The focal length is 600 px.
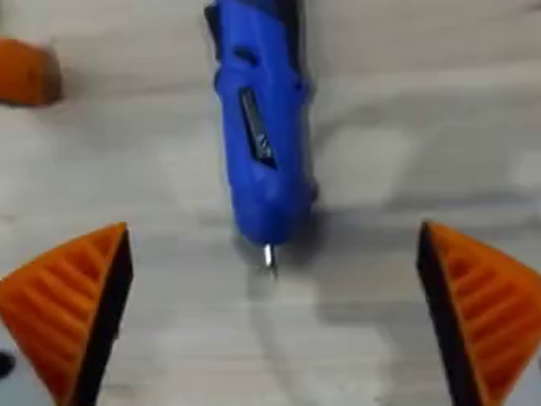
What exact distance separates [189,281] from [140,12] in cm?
18.0

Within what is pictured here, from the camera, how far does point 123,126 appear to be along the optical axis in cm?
39.6

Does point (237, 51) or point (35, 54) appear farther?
point (35, 54)

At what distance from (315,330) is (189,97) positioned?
174 millimetres

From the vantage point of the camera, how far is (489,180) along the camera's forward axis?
1.221 ft

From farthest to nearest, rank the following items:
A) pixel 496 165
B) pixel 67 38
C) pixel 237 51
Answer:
pixel 67 38 > pixel 496 165 > pixel 237 51

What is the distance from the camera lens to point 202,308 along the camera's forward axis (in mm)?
400

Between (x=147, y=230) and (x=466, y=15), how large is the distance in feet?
0.804

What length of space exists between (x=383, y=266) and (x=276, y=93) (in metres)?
0.131

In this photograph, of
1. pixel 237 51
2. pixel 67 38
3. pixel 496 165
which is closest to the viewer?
pixel 237 51

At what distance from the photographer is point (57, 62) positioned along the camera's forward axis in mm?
397

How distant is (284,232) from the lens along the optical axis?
353 mm

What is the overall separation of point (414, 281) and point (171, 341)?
0.547ft

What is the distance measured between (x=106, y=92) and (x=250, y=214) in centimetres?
13.5

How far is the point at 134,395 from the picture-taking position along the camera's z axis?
1.349 ft

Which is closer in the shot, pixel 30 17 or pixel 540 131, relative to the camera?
pixel 540 131

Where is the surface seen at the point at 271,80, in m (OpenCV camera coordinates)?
(0.000, -0.071, 0.344)

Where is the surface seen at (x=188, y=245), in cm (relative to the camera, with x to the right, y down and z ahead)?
(-5.5, 2.8, 39.7)

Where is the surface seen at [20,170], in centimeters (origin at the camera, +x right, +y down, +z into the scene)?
(-17.1, -2.2, 40.6)

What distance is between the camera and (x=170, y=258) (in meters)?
0.399

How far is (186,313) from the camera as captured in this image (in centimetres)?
40.1

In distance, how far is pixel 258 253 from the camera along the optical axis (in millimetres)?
392

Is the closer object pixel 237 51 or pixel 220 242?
pixel 237 51
